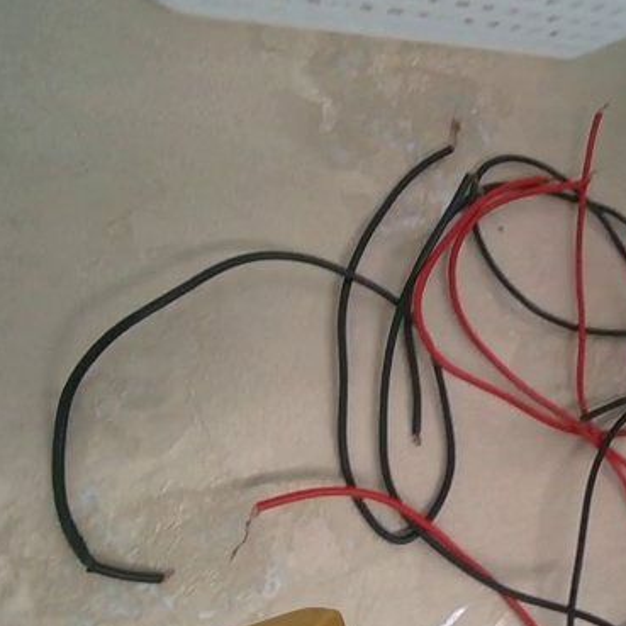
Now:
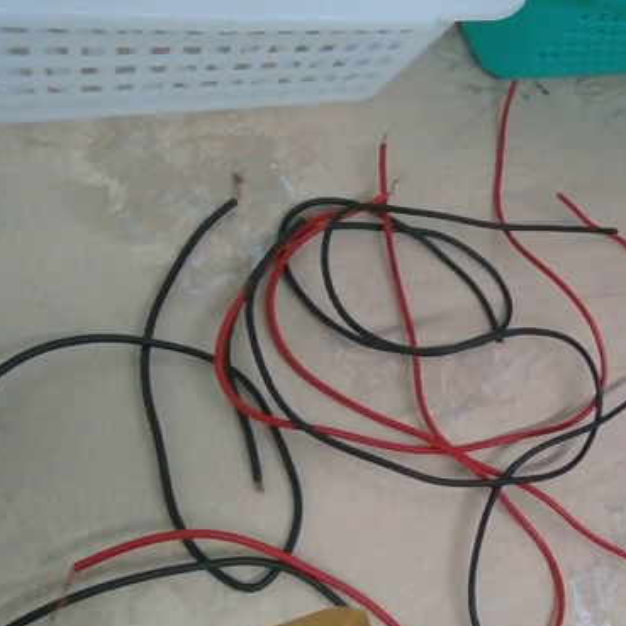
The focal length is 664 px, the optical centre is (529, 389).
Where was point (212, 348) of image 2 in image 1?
[398, 291]
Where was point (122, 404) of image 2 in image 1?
[307, 331]
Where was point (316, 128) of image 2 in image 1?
[518, 79]
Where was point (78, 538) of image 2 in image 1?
[252, 458]
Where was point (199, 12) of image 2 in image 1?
out of view
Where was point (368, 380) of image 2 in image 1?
[530, 351]
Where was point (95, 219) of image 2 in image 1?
[305, 136]
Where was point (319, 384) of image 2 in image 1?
[486, 346]
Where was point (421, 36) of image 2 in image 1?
out of view
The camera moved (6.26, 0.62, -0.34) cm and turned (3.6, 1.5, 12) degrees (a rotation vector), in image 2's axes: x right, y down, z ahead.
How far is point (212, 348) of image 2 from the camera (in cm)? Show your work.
Same point in image 1: (398, 291)
Lens distortion: small
With the camera's turn undone = (398, 291) rotated by (-3.6, -1.5, -12) degrees = (368, 364)
Disparity in x = 368 - 212 = 156 px
Pixels from centre = 368 - 529 = -161 px
Depth = (focal length * move right - pixels from centre * move ahead) / disparity = (664 * 6.26 - (-161) * (-0.34)) / 156 = (4156.64 - 54.74) / 156 = 4101.9 / 156 = 26.3 cm
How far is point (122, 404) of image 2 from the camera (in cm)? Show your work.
Same point in image 1: (307, 331)
Lens distortion: small
With the camera's turn undone = (307, 331) rotated by (-3.6, -1.5, -12) degrees = (285, 422)
Disparity in x = 285 - 122 = 163 px
Pixels from centre = 285 - 529 = -244 px
Depth = (focal length * move right - pixels from centre * move ahead) / disparity = (664 * 6.26 - (-244) * (-0.34)) / 163 = (4156.64 - 82.96) / 163 = 4073.68 / 163 = 25.0 cm
